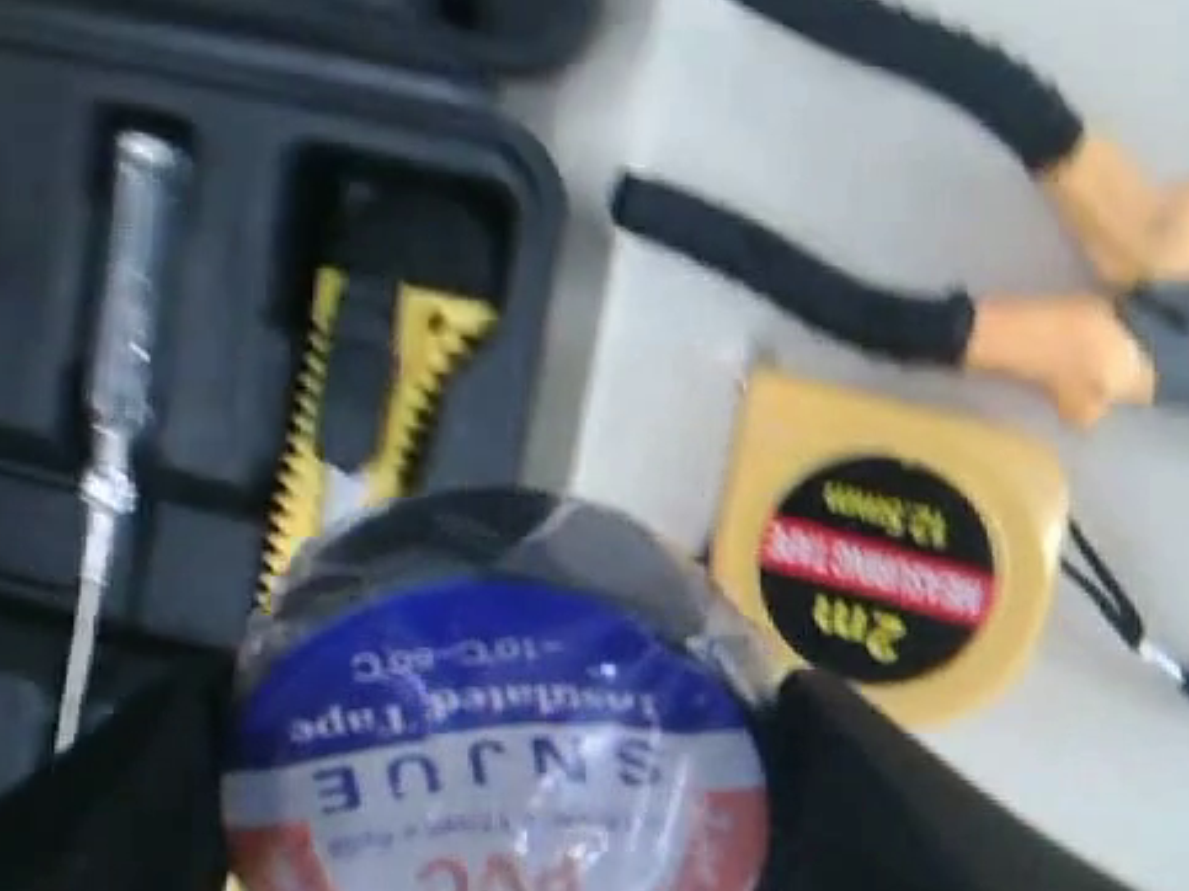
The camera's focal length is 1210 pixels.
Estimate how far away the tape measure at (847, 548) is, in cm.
20.3
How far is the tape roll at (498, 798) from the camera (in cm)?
10.6
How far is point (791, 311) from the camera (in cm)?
22.3
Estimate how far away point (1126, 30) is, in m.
0.216
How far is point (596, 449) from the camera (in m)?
0.243
